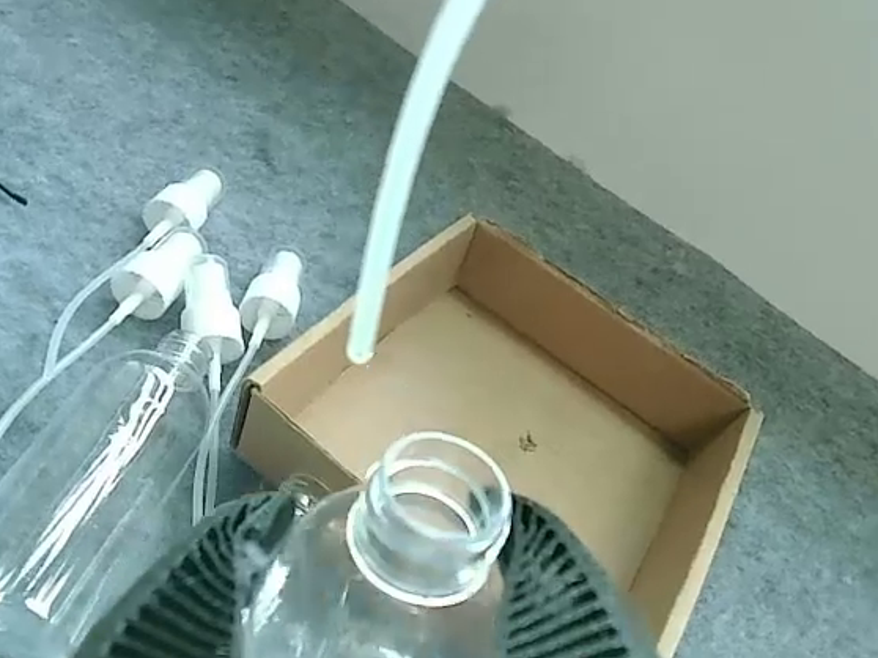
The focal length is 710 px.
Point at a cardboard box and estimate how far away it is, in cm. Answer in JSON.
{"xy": [505, 356], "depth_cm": 33.1}
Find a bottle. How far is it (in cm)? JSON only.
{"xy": [71, 526], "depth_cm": 21.6}
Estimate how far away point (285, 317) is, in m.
0.286
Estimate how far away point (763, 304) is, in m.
0.438
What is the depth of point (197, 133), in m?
0.372
